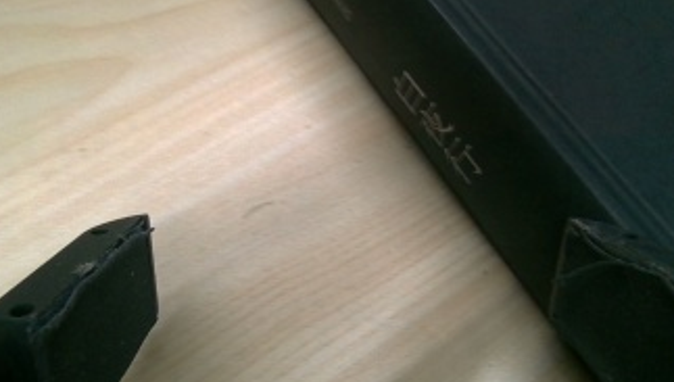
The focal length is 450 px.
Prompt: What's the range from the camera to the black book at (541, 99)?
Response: Around 9.3 cm.

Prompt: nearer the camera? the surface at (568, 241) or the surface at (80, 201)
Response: I'd say the surface at (568, 241).

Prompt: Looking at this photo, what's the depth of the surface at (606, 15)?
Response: The camera is 10.9 cm from the surface at (606, 15).

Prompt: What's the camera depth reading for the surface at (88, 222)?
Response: About 10.7 cm from the camera.

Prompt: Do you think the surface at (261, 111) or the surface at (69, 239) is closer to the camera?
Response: Should be the surface at (69, 239).

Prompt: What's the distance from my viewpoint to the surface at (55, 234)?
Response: The depth is 10.4 cm.

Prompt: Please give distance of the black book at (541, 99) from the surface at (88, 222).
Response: About 10.5 cm, straight-line.

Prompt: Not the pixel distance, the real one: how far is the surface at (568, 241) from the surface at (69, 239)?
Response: ~10.8 cm

